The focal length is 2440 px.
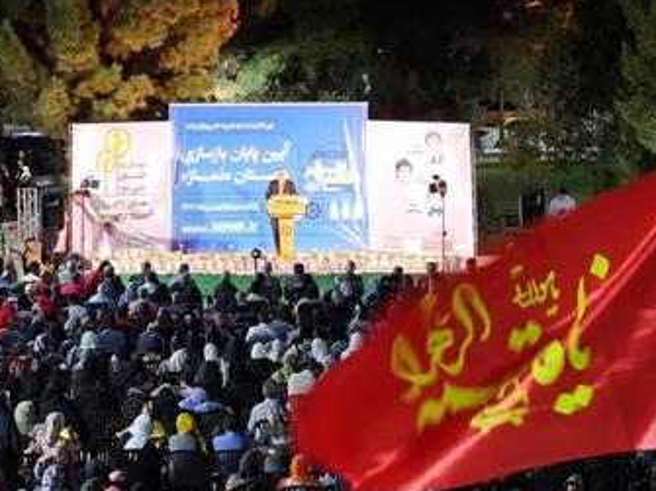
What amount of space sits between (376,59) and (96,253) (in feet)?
82.4

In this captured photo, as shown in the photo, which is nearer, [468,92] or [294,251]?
[294,251]

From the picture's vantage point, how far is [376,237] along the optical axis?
3995cm

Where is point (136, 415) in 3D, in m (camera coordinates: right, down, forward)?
(-1.85, 1.64, 23.48)

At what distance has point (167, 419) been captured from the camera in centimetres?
2263

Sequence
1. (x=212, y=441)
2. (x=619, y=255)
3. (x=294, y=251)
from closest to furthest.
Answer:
(x=619, y=255)
(x=212, y=441)
(x=294, y=251)

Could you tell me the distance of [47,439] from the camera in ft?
70.1

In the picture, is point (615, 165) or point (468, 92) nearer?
point (615, 165)

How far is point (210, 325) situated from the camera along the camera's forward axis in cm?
2716

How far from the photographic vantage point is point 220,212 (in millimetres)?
39826

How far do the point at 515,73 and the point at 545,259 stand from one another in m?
54.9

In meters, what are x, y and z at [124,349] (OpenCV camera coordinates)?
(-2.17, 1.10, 25.94)

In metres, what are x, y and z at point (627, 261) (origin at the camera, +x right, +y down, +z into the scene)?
(1.08, 0.06, 8.75)

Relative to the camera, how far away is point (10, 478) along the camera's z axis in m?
21.0

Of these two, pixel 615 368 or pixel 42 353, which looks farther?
pixel 42 353

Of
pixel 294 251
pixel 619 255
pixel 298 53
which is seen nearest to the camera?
pixel 619 255

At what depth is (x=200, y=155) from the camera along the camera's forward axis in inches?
1564

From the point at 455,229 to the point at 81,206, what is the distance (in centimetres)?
611

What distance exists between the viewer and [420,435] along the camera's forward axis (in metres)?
8.81

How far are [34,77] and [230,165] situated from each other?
381 inches

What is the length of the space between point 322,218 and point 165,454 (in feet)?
61.6

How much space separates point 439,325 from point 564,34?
3821cm

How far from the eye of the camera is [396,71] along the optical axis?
64.5 meters
